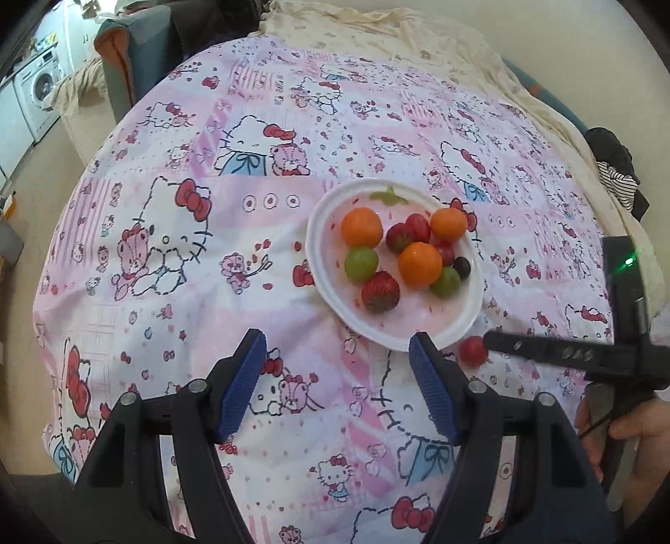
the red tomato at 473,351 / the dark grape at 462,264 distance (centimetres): 9.5
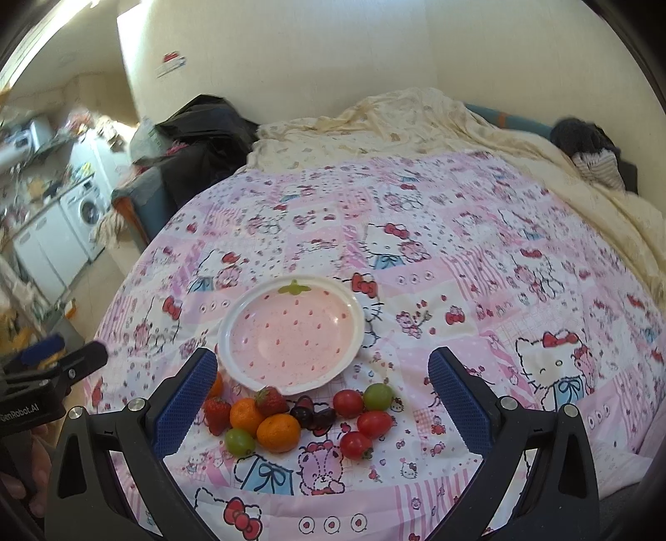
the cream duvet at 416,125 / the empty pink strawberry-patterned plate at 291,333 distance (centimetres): 128.6
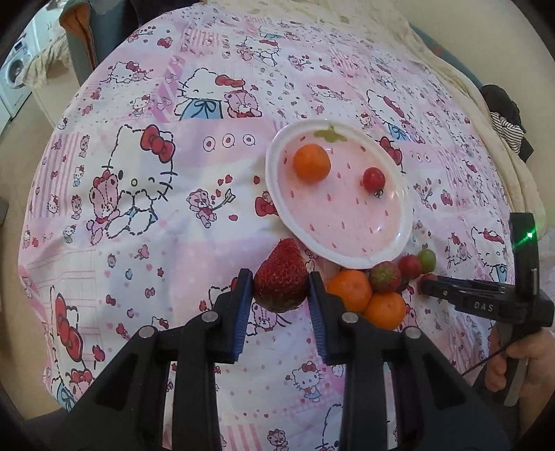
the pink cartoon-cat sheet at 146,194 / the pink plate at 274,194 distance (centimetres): 12.8
